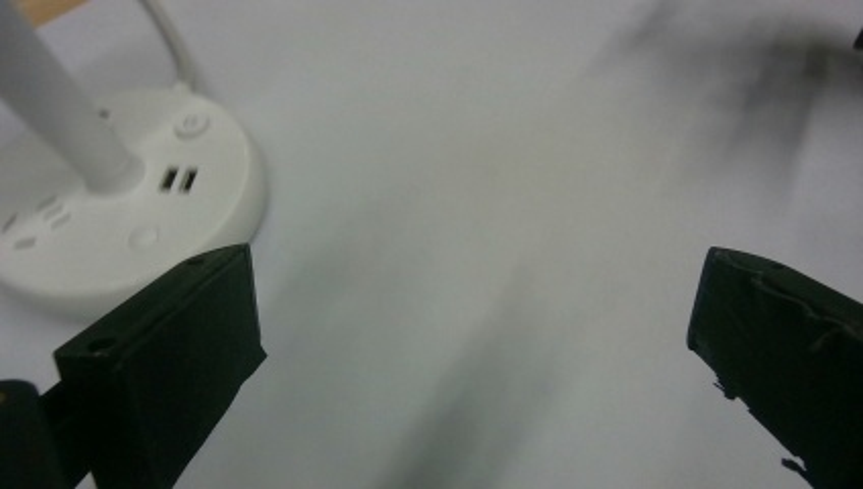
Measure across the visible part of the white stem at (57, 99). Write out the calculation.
True size ≈ 2.1 cm
Edge pixels: (27, 125), (76, 85)
Size in the image = √((76 − 27)² + (125 − 85)²) = 63 px
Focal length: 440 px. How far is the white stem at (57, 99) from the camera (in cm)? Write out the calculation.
Distance = focal length × true size / size in the image = 440 × 2.1 / 63 = 14.7 cm
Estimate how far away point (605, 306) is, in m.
0.207
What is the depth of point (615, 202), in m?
0.238
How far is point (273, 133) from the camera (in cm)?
25.1
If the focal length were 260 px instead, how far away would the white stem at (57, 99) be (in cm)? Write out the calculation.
Distance = focal length × true size / size in the image = 260 × 2.1 / 63 = 8.7 cm
